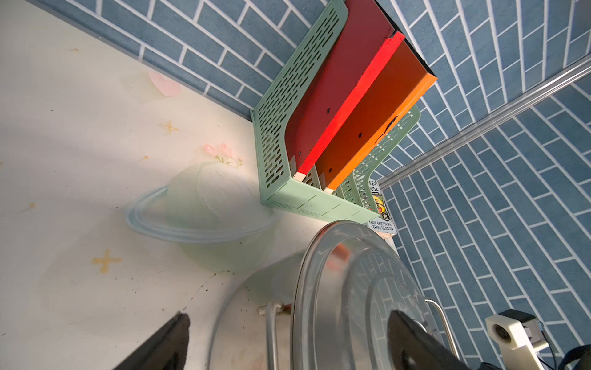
Input: Robot, is the steel lid @ (355, 283) under 8 centimetres from your finger tips? Answer yes or no.
Output: no
